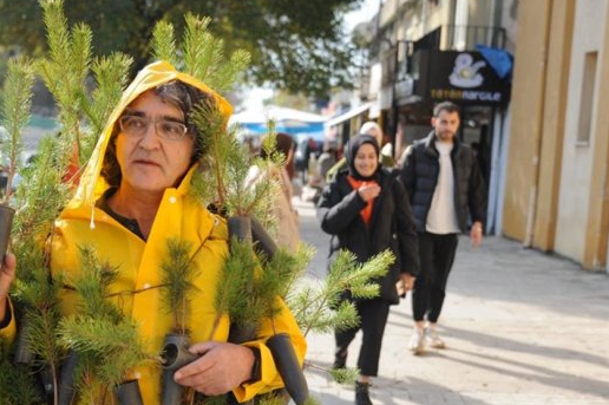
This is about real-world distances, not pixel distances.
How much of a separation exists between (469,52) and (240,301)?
17872 mm

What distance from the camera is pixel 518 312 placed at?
10211 mm

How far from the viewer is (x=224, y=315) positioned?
2069 mm

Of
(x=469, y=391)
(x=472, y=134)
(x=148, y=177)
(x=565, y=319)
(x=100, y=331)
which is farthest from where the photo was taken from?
(x=472, y=134)

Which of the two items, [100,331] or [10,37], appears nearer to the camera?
[100,331]

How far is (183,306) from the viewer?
202 cm

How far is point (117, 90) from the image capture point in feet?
7.42

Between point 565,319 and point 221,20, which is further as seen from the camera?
point 221,20

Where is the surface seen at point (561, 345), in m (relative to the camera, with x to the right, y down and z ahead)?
(2.35, 1.31, 8.53)

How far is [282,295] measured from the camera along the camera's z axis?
7.09 feet

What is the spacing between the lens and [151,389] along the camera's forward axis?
206cm

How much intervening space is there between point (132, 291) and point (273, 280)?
0.32 meters

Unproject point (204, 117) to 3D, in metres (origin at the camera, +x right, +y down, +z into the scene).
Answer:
(-0.23, -0.19, 2.10)

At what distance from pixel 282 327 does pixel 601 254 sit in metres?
12.6

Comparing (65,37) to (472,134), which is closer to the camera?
(65,37)

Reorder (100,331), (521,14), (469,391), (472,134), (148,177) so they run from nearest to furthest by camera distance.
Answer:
(100,331)
(148,177)
(469,391)
(521,14)
(472,134)

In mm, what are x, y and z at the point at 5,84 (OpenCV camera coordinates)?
(-703, -278, 2141)

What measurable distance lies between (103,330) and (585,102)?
48.7ft

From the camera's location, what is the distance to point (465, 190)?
25.6 ft

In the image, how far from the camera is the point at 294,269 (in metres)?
2.11

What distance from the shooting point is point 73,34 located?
217 centimetres

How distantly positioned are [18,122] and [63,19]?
11.1 inches

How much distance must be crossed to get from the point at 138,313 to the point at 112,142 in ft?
1.48
